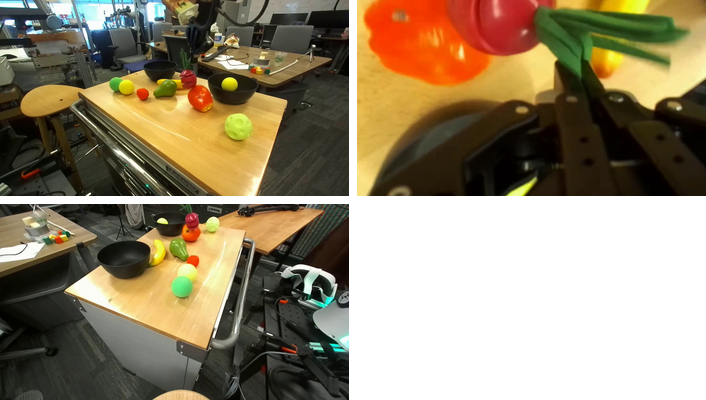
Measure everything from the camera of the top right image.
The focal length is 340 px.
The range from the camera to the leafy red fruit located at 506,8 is 16.7 cm.
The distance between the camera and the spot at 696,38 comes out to 37.0 cm.
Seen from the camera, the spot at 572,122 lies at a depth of 10.6 cm.
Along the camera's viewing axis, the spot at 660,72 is 37.4 cm out.
